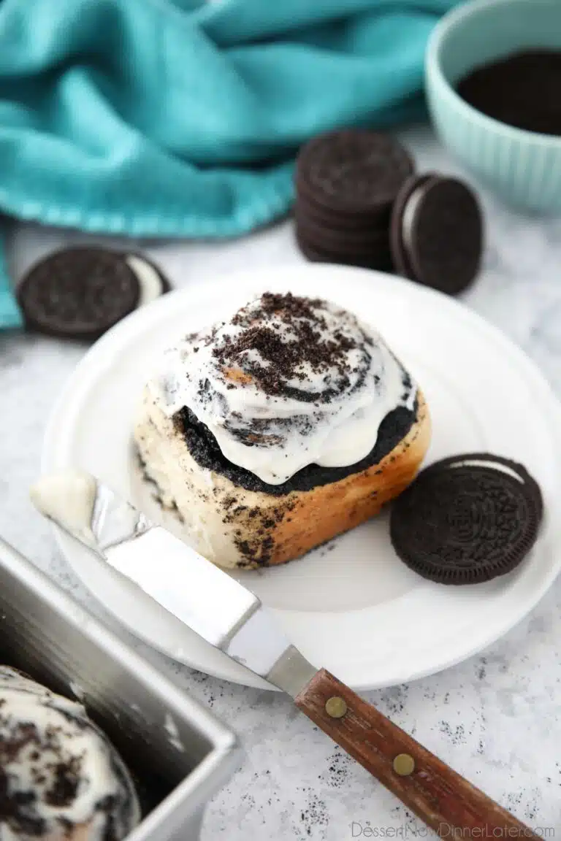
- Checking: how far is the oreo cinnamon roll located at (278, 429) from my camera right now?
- Its depth is about 38.2 centimetres.
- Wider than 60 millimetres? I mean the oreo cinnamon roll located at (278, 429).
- Yes
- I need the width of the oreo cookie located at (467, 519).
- Close to 4.6 centimetres.
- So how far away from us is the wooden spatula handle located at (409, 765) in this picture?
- Around 34.6 centimetres.
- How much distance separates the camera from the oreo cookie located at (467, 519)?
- I'd estimate 39.6 centimetres.
